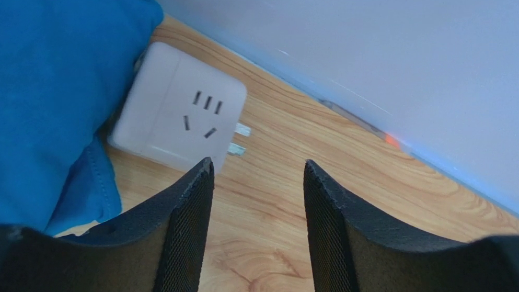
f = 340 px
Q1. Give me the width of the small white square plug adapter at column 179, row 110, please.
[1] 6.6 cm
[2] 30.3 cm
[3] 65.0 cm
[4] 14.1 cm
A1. [1] 6.6 cm

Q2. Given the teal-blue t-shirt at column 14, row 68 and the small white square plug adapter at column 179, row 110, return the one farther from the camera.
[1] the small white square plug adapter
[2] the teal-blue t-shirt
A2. [1] the small white square plug adapter

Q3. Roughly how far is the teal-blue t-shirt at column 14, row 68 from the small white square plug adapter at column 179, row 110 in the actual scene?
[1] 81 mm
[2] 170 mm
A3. [1] 81 mm

